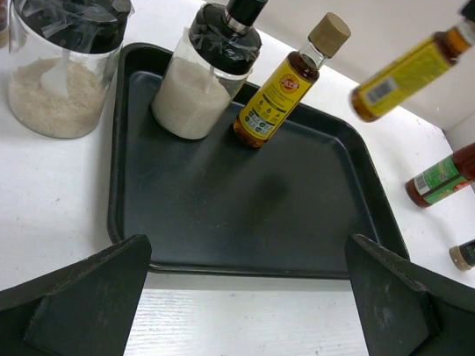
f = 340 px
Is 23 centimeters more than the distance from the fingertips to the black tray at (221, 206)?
Yep.

